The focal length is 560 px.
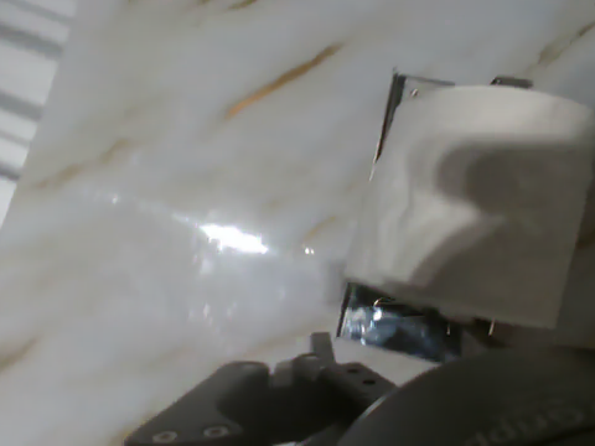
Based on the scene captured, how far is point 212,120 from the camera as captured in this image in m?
0.374

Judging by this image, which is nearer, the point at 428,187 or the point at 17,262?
the point at 428,187

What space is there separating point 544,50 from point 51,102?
0.326 m

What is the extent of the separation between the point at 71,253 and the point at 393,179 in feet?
0.734

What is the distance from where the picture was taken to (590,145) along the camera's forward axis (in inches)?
10.65

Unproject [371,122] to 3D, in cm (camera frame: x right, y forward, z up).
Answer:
(4.9, 36.9, 6.7)

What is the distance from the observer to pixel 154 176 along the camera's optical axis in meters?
0.377

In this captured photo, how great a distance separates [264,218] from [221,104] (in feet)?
0.265

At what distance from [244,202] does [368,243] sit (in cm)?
10.5

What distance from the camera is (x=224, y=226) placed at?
37.6 cm

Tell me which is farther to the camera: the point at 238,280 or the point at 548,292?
the point at 238,280

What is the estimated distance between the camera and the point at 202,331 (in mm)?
378

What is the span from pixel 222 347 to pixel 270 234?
83mm

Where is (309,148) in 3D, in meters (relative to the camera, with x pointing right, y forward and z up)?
(0.008, 0.371, 0.050)

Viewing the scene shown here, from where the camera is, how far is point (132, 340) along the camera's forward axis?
380 mm

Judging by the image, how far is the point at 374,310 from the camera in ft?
1.210

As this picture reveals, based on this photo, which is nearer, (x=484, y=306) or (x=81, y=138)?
(x=484, y=306)

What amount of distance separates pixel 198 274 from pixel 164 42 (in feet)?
0.510

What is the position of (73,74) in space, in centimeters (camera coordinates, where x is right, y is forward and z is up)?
(-14.9, 37.7, 9.9)

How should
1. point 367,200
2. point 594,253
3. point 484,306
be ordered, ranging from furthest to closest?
point 594,253, point 367,200, point 484,306

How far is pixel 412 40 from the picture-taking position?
365mm

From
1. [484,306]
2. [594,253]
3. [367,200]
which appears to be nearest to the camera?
[484,306]

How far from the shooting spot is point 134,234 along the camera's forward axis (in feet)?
1.241
